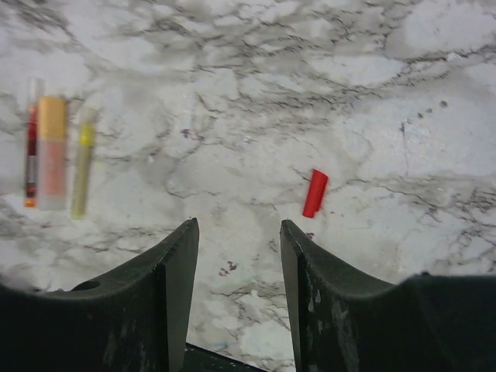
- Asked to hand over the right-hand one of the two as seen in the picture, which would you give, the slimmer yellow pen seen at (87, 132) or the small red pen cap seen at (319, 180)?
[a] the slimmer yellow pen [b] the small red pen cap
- b
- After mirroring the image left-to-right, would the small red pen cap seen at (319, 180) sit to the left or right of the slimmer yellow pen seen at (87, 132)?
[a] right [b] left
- b
